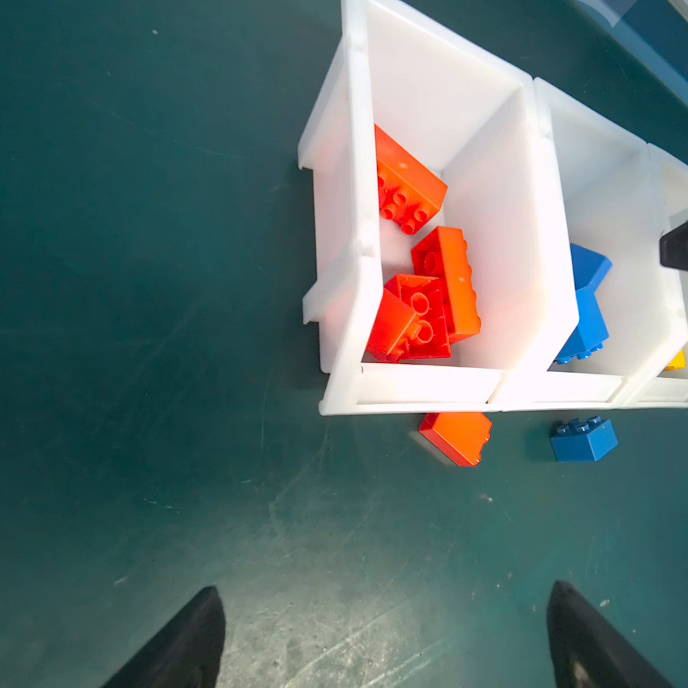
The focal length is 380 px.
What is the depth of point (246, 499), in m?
0.189
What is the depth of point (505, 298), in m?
0.227
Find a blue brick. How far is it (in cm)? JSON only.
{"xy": [581, 440], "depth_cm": 27.6}
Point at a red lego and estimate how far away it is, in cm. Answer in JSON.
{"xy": [458, 433], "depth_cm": 23.8}
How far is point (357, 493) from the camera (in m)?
0.217
